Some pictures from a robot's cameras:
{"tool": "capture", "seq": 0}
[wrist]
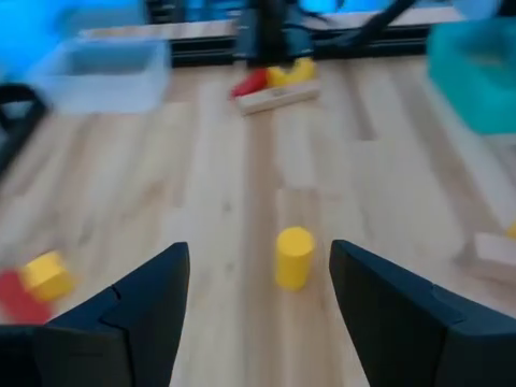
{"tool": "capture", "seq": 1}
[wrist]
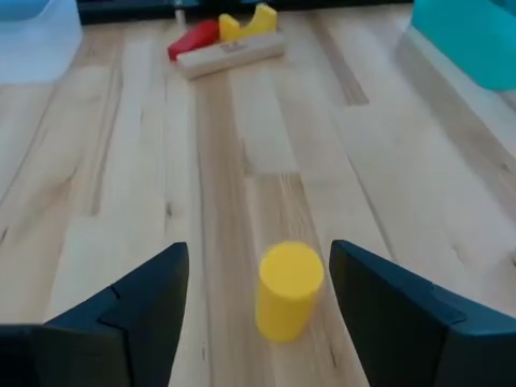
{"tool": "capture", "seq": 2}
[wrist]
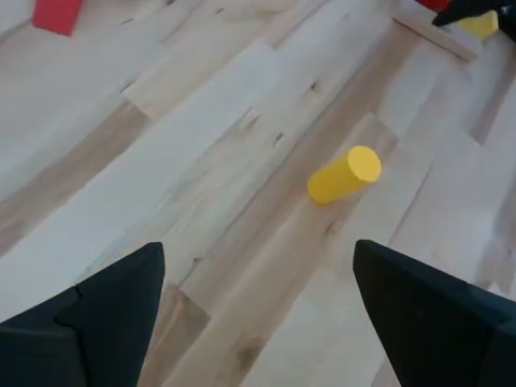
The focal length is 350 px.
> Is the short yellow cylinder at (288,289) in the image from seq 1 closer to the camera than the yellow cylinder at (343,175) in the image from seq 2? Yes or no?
Yes.
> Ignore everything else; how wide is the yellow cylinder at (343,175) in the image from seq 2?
3.0 centimetres.
